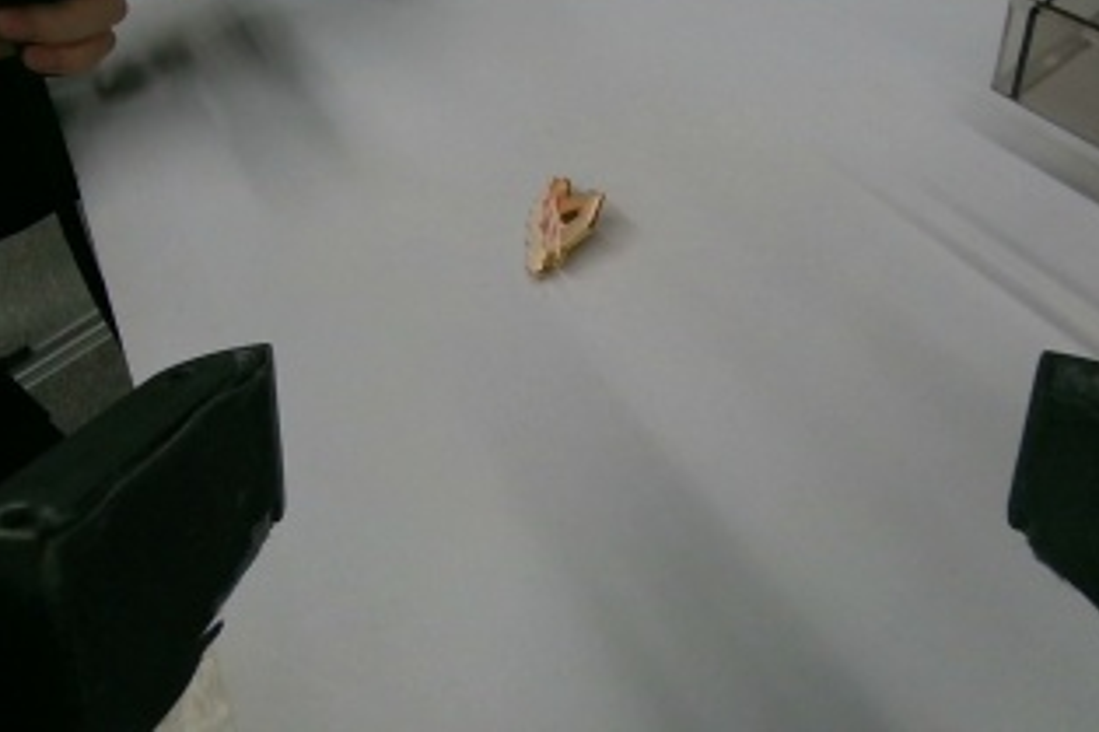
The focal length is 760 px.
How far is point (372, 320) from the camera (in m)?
0.26
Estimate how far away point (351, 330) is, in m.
0.26
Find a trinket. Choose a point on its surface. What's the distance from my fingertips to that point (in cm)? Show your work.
Where the fingertips would meet: pixel (625, 370), depth: about 11.2 cm
Trinket: pixel (561, 222), depth: about 24.6 cm
Ahead = object depth - fingertip depth = 24.6 - 11.2 = 13.4 cm
Right of the fingertips: about -1.0 cm
Down from the fingertips: about -3.8 cm
Distance = sqrt(ahead^2 + right^2 + down^2) = sqrt(13.4^2 + (-1.0)^2 + (-3.8)^2) = 14.0 cm
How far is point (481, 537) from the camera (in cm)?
20.3
